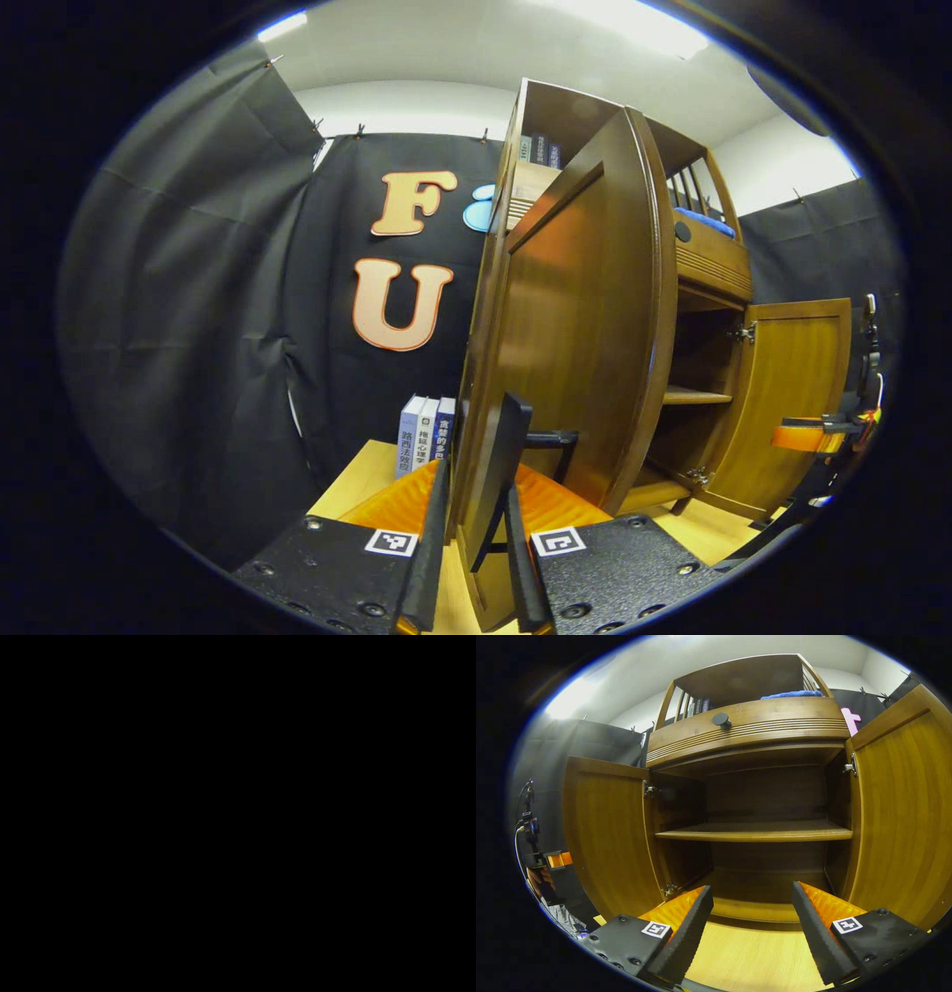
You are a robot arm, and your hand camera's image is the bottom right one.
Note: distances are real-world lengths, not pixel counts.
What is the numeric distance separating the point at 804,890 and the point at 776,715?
1.236 ft

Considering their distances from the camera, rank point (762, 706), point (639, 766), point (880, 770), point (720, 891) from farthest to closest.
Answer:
point (639, 766) → point (720, 891) → point (762, 706) → point (880, 770)

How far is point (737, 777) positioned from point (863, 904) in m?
0.734

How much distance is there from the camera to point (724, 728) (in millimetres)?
336

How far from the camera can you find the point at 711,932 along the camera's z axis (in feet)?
1.398

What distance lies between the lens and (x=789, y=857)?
670 mm

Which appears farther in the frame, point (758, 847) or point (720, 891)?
point (758, 847)

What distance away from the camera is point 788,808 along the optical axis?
2.156ft

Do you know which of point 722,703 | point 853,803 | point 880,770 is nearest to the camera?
point 880,770

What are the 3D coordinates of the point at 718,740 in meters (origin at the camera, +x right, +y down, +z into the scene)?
(0.003, -0.194, 0.348)

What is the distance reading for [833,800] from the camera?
0.430 meters

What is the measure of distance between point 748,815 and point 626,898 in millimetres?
628

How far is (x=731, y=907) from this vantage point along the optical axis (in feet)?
1.546

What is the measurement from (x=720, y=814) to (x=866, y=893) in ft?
2.299

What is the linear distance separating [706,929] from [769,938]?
8.66 inches

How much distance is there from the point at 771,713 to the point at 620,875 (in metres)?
0.590

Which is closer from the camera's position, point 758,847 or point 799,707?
point 799,707

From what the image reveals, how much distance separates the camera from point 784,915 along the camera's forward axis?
1.214 feet

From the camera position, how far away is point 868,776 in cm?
17.2

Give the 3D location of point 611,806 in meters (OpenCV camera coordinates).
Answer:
(-0.271, -0.021, 0.365)

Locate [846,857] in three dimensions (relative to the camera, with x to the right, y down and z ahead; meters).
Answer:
(0.313, 0.123, 0.283)

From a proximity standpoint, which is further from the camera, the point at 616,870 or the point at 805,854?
the point at 805,854

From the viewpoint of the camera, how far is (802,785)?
62.1 cm
